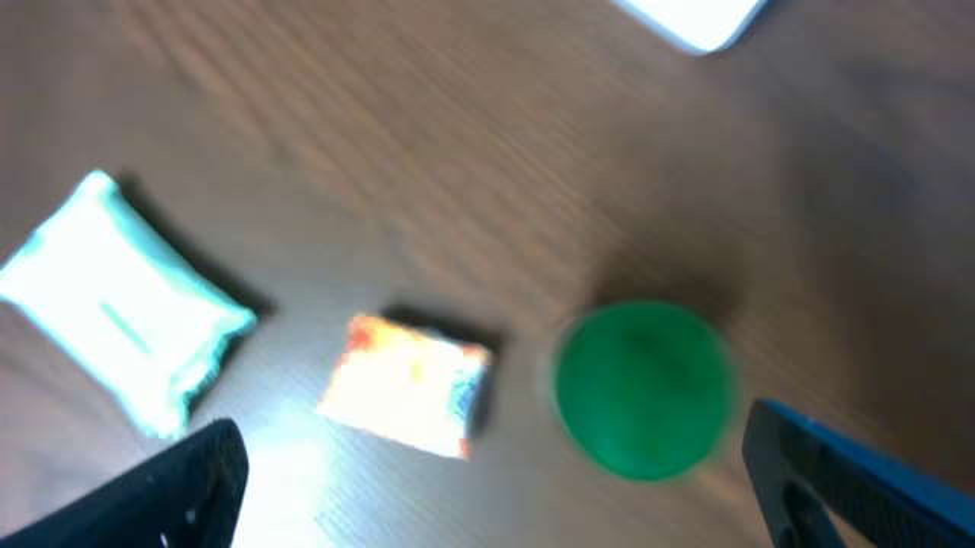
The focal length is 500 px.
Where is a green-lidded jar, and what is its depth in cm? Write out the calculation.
Pixel: (640, 387)
Opposite edges: (553, 391), (738, 391)
Apparent span = 738 - 553 = 185 px
Actual span ≈ 6.7 cm
Distance = focal length × actual span / apparent span = 500 × 6.7 / 185 = 18.1 cm
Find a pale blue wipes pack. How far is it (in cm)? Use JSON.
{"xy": [124, 299], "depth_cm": 25.6}
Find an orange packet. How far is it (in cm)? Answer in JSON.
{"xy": [407, 385], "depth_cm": 23.9}
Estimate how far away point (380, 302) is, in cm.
27.6
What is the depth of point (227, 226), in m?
0.286
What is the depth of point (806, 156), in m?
0.276
